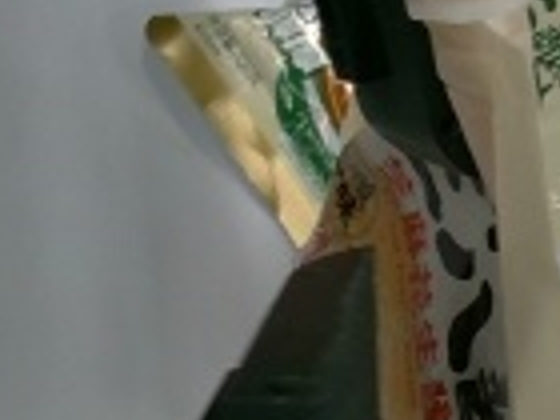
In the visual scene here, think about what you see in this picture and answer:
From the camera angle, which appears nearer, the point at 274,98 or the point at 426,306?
the point at 426,306

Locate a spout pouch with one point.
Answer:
(510,362)

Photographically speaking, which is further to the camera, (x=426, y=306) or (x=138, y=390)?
(x=138, y=390)

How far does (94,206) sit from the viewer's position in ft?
0.841

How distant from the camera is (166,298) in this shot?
251 mm

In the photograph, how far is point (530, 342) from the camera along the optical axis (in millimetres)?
100

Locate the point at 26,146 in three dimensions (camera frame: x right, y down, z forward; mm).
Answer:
(-67, -17, 260)

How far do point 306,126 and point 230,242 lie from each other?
0.129ft

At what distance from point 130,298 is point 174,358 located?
2.0cm

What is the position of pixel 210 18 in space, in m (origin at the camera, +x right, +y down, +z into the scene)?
(-0.018, -0.054, 0.261)

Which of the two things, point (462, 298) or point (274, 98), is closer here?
point (462, 298)

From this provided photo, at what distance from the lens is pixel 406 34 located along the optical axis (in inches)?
4.38

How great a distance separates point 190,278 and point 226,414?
17.4 cm

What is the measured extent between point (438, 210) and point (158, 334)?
0.130 m

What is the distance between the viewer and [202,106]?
0.844ft

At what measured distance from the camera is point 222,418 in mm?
79

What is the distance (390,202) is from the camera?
0.491 ft

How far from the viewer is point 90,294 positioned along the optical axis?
25.0cm
